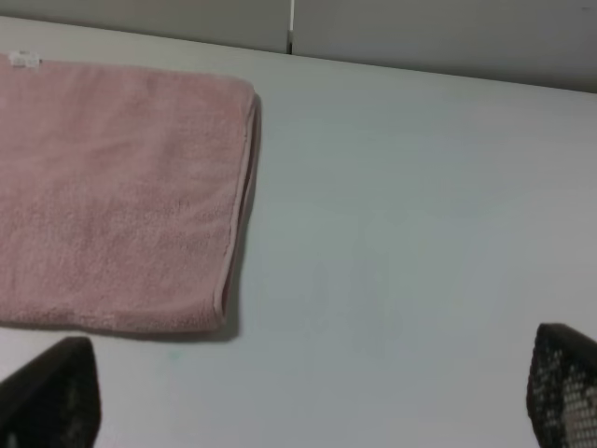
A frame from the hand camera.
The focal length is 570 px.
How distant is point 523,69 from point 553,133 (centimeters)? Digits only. 9.7
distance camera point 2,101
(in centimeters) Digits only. 54.3
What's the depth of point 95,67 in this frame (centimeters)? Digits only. 58.6
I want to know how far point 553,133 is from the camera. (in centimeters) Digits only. 61.4
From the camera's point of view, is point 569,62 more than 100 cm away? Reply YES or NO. NO
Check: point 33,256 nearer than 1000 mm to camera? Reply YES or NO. YES
